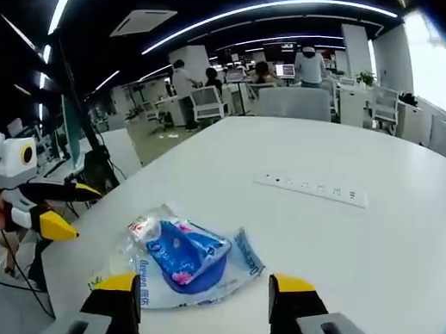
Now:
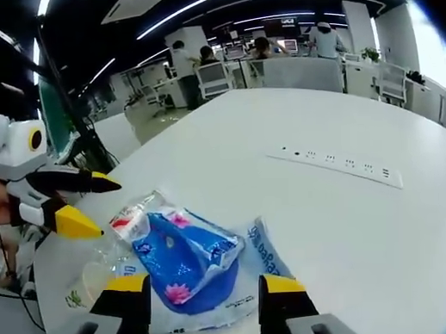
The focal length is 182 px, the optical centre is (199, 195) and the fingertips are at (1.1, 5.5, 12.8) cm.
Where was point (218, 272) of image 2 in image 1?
[211, 263]
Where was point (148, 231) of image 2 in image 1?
[159, 234]
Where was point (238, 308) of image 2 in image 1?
[226, 288]
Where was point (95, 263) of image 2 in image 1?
[116, 257]
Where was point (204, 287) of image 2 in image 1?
[201, 274]
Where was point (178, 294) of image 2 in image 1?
[183, 278]
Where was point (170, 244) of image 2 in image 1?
[177, 244]
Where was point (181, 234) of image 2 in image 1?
[186, 237]
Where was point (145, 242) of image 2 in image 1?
[157, 243]
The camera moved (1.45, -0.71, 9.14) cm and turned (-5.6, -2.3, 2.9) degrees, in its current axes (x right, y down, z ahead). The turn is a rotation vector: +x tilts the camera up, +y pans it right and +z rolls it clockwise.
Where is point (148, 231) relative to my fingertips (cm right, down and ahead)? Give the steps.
In image 1: (159, 234)
Lens distortion: small
With the camera's turn undone = (159, 234) rotated by (5.6, 2.3, -2.9) degrees = (169, 217)
Parallax in x = 169 − 148 = 21 px
Pixels from centre = 169 − 199 = -30 px
Depth = (focal length × move right − pixels from centre × move ahead) ÷ parallax = (182 × 1.45 − (-30) × 9.14) ÷ 21 = (263.9 − (-274.2)) ÷ 21 = 538.1 ÷ 21 = 25.6 cm
Right of the camera ≈ -7.5 cm
Down from the camera ≈ 5.2 cm
Offset = (right, down, depth) − fingertips = (-7.5, 5.2, 25.6) − (1.1, 5.5, 12.8) = (-8.6, -0.3, 12.8) cm
Would closing now pinch that exact spot? no
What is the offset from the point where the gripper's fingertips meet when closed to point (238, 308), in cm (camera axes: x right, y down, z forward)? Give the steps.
In image 1: (226, 288)
Lens distortion: too large to triangulate
Estimated depth ≈ 15.7 cm
Right of the camera ≈ 4.0 cm
Down from the camera ≈ 11.5 cm
Offset = (right, down, depth) − fingertips = (4.0, 11.5, 15.7) − (1.1, 5.5, 12.8) = (2.9, 6.0, 2.9) cm
Would closing now pinch that exact spot? no
